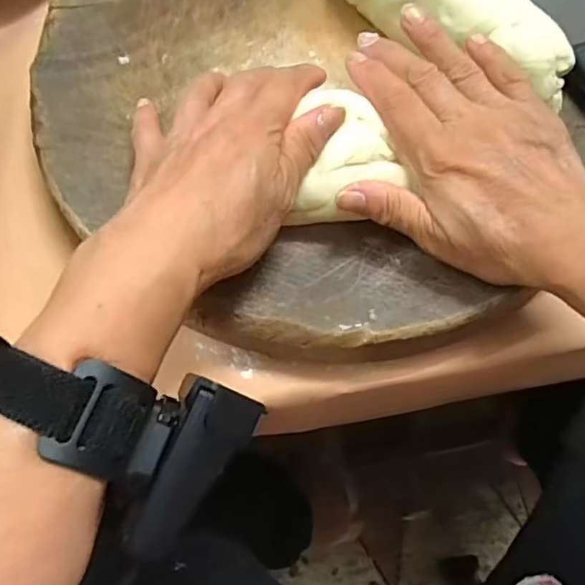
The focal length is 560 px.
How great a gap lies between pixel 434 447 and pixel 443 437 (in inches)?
0.90

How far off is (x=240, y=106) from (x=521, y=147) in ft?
0.44

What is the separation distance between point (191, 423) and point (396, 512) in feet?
2.63

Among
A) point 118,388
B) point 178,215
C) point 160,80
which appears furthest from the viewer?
point 160,80

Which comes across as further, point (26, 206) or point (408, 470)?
point (408, 470)

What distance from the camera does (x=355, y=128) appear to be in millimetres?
273

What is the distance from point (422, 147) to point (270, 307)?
0.11 meters

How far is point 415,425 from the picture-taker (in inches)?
38.02

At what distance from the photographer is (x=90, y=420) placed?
7.81 inches

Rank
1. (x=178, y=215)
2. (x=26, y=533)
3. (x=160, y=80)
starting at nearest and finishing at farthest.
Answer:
(x=26, y=533) → (x=178, y=215) → (x=160, y=80)

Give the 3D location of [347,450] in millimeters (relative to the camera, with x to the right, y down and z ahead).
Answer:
(95, 269, 952)

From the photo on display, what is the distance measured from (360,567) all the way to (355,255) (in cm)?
77.0

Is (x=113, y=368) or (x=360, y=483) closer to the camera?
(x=113, y=368)

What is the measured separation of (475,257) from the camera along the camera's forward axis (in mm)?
256

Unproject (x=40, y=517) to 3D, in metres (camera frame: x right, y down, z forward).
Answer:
(-0.078, 0.071, 0.184)

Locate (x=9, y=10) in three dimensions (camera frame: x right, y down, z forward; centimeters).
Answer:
(-20.6, -20.6, 43.4)

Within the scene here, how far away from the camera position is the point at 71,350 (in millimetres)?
203

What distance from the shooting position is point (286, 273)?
0.961 ft

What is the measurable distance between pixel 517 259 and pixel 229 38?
0.747ft

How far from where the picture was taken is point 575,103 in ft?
1.07

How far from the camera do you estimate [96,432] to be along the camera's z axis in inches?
7.82

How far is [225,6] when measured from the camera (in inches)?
14.48
